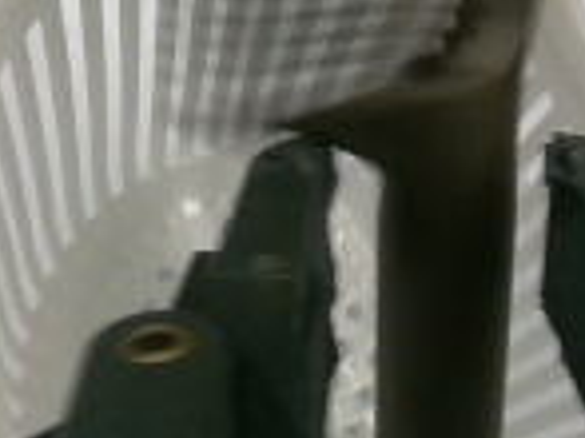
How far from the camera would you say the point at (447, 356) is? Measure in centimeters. It's about 9.3 centimeters away.
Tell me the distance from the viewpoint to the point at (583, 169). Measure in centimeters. It's about 8.8 centimeters away.
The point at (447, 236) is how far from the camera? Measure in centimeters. Roughly 9.0 centimeters.
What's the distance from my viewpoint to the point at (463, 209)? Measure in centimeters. Somewhere near 8.9 centimeters.
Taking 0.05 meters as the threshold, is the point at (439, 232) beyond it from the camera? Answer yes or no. yes
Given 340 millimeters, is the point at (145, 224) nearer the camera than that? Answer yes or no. yes
